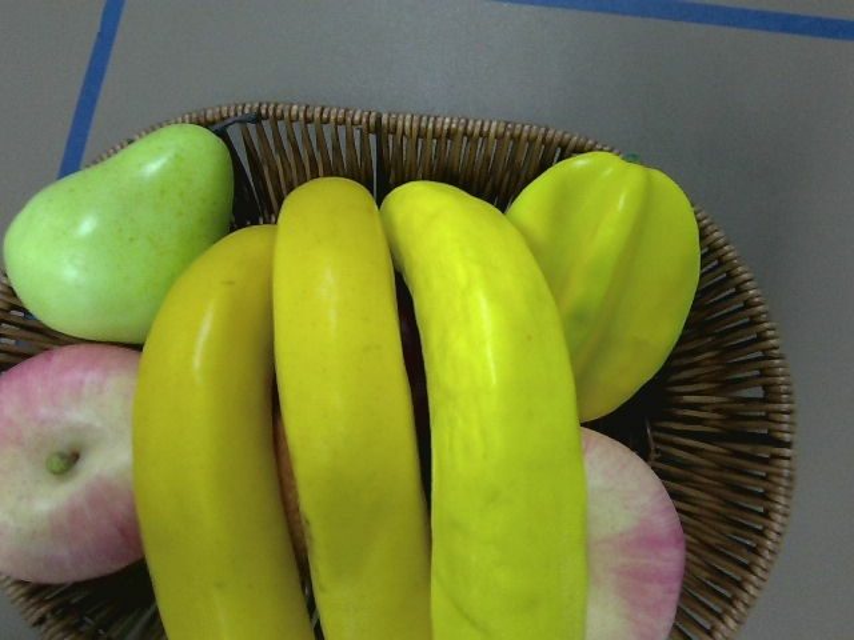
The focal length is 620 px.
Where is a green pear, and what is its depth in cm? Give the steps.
Position in the image: (99, 246)
Endpoints: (44, 323), (198, 125)
Size in the image = √((198 - 44)² + (323 - 125)²) = 251 px
Physical size ≈ 9.1 cm
Depth = focal length · physical size / size in the image = 620 · 9.1 / 251 = 22.5 cm
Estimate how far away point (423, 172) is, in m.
0.257
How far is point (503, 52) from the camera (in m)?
0.290
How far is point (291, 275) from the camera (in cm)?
18.0
